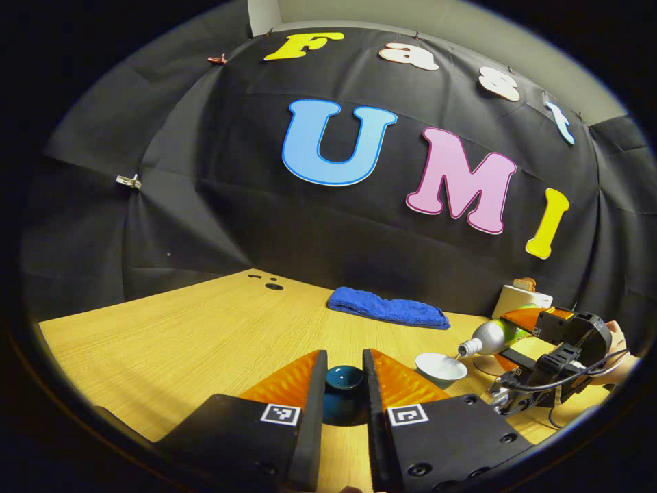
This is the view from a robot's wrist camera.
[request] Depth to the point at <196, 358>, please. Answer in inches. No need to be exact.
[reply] Depth: 8 inches.
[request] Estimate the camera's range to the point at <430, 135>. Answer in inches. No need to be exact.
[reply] About 23 inches.
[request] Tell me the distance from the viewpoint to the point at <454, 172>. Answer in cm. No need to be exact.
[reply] That's 60 centimeters.
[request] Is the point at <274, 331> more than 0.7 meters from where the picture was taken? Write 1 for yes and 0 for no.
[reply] 0
